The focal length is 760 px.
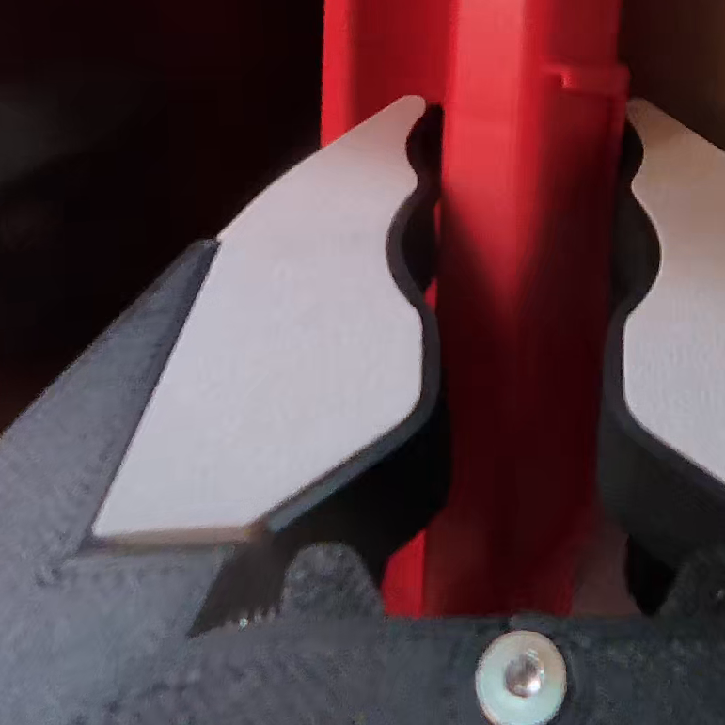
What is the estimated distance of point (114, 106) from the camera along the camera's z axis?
0.433ft

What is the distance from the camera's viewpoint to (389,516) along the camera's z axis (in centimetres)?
8.0

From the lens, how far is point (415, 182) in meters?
0.102

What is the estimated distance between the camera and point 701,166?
96mm

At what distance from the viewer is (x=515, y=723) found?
5.7 centimetres

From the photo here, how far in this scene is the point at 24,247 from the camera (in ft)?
0.430

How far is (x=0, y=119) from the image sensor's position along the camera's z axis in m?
0.120

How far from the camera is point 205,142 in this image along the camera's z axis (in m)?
0.149
